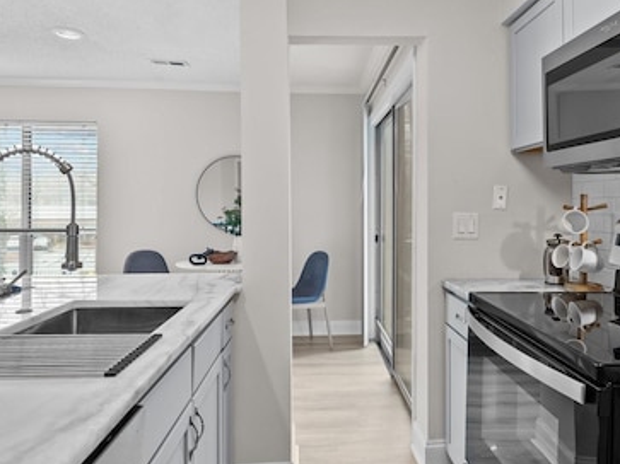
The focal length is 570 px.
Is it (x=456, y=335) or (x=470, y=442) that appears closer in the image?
(x=470, y=442)

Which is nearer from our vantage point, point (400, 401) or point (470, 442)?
point (470, 442)

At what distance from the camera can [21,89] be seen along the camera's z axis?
535 centimetres

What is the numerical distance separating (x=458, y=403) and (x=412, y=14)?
1.71 m

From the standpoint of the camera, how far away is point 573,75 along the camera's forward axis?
1.73 m

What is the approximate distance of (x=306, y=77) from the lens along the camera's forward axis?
15.9ft

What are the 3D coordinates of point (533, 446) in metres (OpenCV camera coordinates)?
(0.57, 0.54, 1.42)

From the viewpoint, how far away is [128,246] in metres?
5.45

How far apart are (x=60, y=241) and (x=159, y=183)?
1042 mm

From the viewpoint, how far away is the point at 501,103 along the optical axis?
8.21 feet

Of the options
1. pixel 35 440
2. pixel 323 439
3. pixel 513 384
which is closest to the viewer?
pixel 35 440

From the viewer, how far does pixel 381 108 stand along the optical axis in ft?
14.3

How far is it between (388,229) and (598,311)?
267cm

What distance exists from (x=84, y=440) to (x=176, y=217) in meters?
4.72

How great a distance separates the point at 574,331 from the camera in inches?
54.8

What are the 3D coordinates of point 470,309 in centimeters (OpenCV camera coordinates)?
(57, 27, 198)

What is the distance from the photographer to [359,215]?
5.32 meters

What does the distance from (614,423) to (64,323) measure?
1.66 metres

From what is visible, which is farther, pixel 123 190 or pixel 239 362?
pixel 123 190

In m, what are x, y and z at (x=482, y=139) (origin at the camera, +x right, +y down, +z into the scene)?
(0.79, -0.42, 2.51)

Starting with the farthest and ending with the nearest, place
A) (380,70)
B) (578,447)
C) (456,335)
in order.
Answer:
(380,70) > (456,335) > (578,447)

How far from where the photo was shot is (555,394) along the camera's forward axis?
1.27m

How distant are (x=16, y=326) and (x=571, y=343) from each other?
55.7 inches
